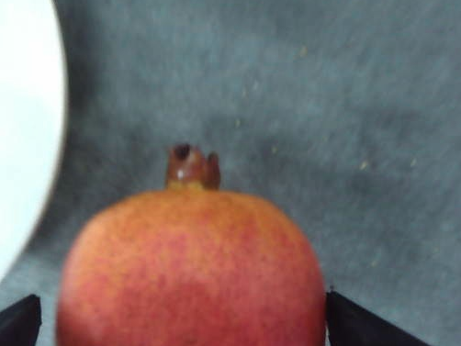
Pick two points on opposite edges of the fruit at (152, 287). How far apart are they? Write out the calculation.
True size ≈ 6.3 cm
Endpoints: (61, 287), (322, 287)
Size in pixels = 322 - 61 = 261 px
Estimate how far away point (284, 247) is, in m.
0.097
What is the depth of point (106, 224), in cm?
9.9
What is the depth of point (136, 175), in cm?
15.9
